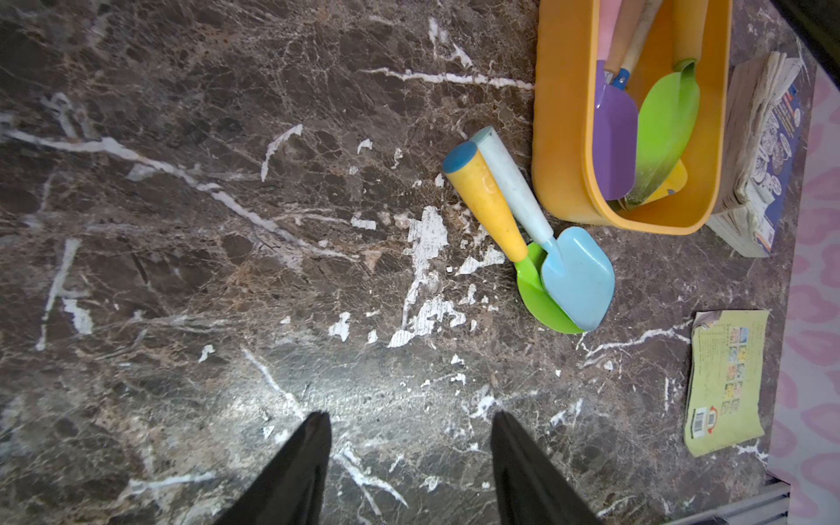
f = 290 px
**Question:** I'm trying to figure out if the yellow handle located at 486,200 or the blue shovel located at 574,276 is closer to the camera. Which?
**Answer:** the yellow handle

